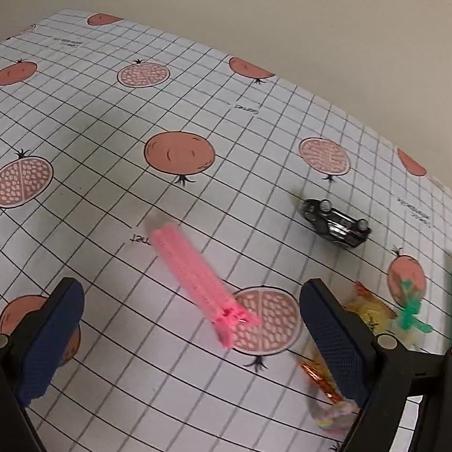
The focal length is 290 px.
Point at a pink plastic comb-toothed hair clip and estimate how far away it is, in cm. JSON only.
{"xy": [219, 305], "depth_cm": 19.7}
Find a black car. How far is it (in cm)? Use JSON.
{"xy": [348, 232], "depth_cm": 24.1}
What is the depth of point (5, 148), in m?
0.275
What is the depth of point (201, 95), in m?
0.354
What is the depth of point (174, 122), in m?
0.321
